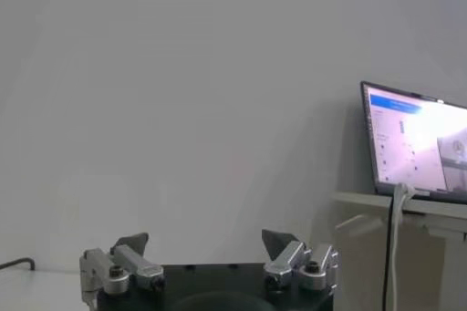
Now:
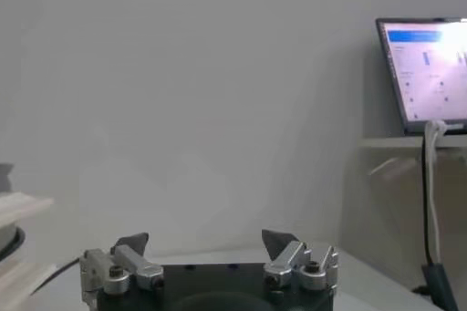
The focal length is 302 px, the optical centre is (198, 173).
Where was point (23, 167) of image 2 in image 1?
out of view
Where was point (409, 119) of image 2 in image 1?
[380, 179]
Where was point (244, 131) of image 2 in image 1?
[221, 162]
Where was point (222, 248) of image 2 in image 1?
hidden
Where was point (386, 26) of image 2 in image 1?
[369, 90]
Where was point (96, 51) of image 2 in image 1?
[87, 51]
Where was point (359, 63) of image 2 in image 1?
[341, 119]
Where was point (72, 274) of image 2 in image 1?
[8, 276]
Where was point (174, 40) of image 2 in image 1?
[168, 59]
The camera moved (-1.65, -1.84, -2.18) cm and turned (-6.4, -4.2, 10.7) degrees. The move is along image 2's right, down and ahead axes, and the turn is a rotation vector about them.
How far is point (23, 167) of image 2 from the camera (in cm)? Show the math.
In image 1: out of view, so can't triangulate
Depth by eye: about 58.6 cm
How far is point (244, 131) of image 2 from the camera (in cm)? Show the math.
In image 1: (221, 162)
Lens distortion: small
With the camera's turn undone = (221, 162) rotated by (6.4, 4.2, -10.7) degrees = (238, 122)
Disparity in y = 122 - 131 = -9 px, too small to triangulate
Depth by eye: about 67.0 cm
